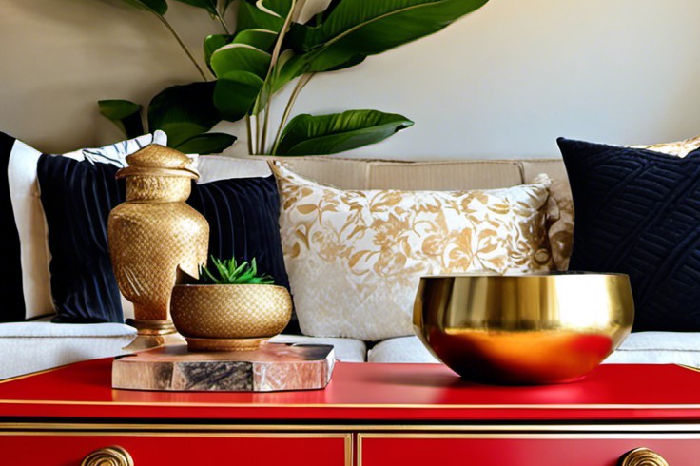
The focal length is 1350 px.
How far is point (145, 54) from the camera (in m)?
3.249
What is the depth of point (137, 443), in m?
1.704
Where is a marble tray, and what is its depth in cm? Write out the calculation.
Pixel: (225, 370)
Edge pixels: (112, 374), (333, 363)
Span in the image = √((333 − 112)² + (374 − 363)²) = 221 px
Actual span ≈ 29.2 cm
Depth = focal length × actual span ÷ span in the image = 1350 × 29.2 ÷ 221 = 178.4 cm
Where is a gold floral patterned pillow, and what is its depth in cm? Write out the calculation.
Pixel: (398, 247)
Edge pixels: (287, 264), (555, 214)
Span in the image = √((555 − 287)² + (264 − 214)²) = 273 px
Actual span ≈ 53.8 cm
Depth = focal length × actual span ÷ span in the image = 1350 × 53.8 ÷ 273 = 266.0 cm
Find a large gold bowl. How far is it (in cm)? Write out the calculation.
Pixel: (523, 322)
Edge pixels: (416, 324), (631, 320)
Span in the image = √((631 − 416)² + (324 − 320)²) = 215 px
Actual span ≈ 28.9 cm
Depth = focal length × actual span ÷ span in the image = 1350 × 28.9 ÷ 215 = 181.5 cm
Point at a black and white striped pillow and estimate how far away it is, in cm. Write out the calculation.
Pixel: (20, 215)
Edge pixels: (3, 320), (29, 146)
Span in the image = √((29 − 3)² + (320 − 146)²) = 176 px
Actual span ≈ 33.6 cm
Depth = focal length × actual span ÷ span in the image = 1350 × 33.6 ÷ 176 = 257.7 cm
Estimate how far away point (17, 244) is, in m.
2.576
